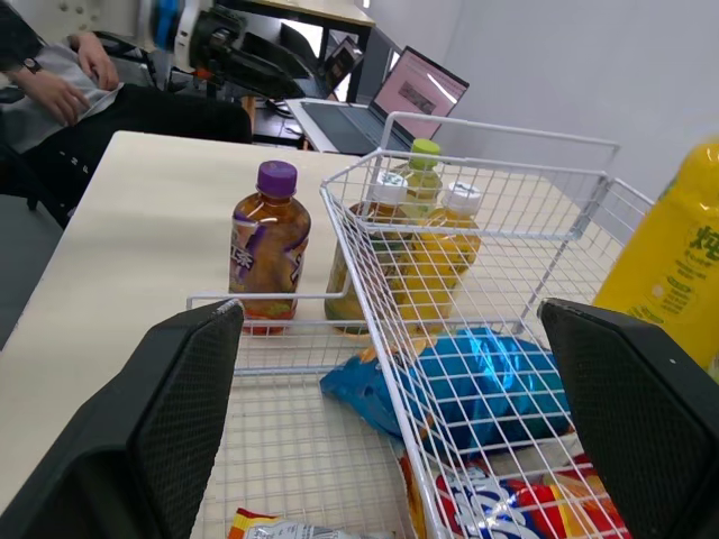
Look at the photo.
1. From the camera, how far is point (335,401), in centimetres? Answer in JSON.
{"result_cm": 35.1}
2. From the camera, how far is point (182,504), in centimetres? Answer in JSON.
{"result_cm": 6.9}
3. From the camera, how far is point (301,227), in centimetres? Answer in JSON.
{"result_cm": 34.6}
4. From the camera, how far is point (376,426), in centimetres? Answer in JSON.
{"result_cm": 31.5}
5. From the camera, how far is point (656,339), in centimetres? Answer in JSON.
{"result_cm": 7.3}
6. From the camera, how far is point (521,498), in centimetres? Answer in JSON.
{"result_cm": 23.4}
